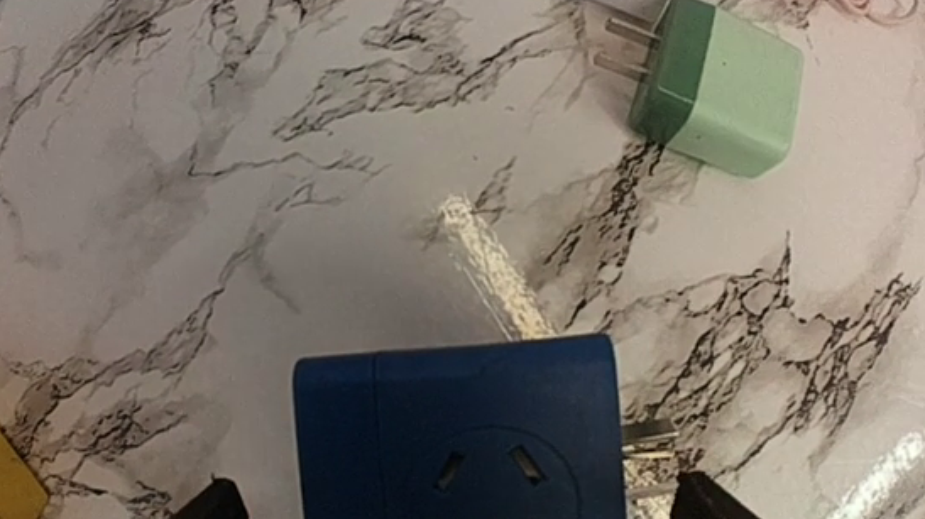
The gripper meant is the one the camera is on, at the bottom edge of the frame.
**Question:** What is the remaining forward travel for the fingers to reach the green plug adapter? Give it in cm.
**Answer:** Roughly 8.3 cm.

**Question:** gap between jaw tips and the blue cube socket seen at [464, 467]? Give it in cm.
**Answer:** Roughly 1.0 cm.

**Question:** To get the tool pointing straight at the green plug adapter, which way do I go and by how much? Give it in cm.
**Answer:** 7.1 cm to the right, 6.2 cm up.

